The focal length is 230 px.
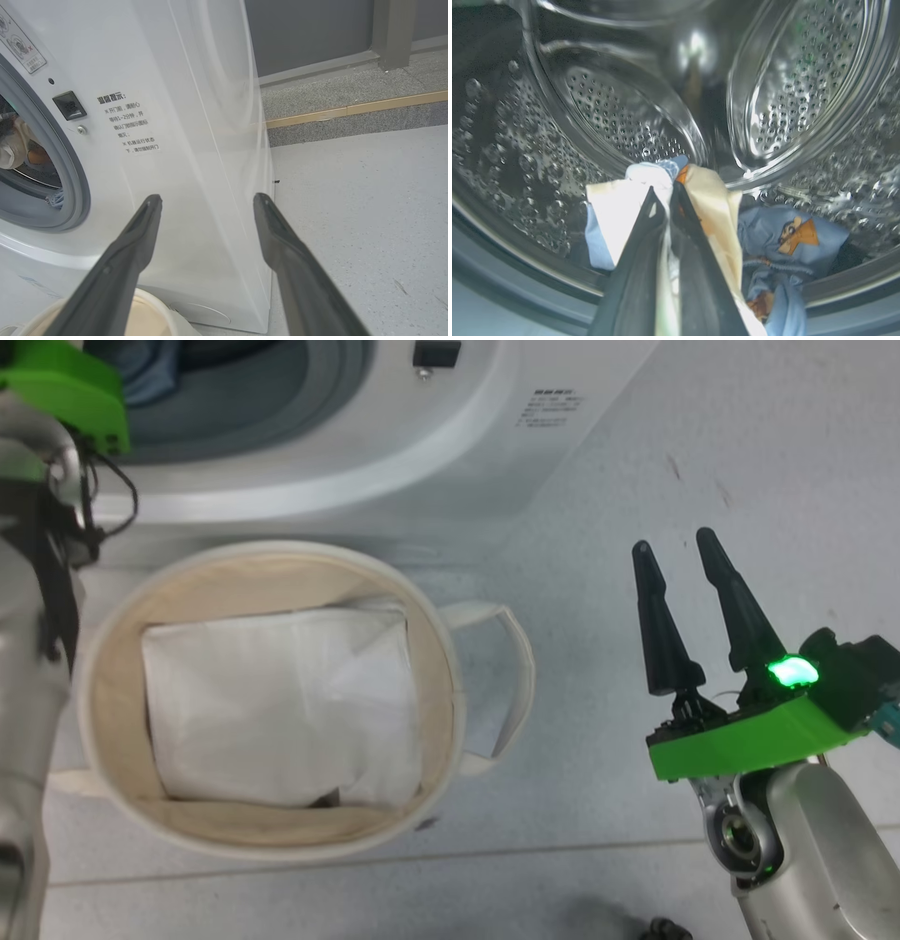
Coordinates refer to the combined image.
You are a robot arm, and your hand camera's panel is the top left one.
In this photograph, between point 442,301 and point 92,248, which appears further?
point 442,301

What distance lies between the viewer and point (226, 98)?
0.888 ft

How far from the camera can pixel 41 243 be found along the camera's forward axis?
390 millimetres

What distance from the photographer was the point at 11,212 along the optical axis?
0.354m

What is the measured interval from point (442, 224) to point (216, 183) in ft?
1.987

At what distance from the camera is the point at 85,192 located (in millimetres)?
265

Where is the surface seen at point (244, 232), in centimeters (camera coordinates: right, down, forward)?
(2.5, 8.3, 29.7)

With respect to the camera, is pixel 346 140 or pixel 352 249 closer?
pixel 352 249

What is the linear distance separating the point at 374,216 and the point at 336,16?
78.4 centimetres

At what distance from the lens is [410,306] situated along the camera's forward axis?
16.89 inches

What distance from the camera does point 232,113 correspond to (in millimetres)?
301

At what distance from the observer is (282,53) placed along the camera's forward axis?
101.0 cm

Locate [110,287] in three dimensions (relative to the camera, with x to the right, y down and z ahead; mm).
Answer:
(-32, 33, 62)

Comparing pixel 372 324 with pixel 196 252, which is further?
pixel 372 324

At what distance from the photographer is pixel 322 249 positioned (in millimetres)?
553

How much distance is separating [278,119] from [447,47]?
69.5cm

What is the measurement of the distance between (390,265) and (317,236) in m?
0.150

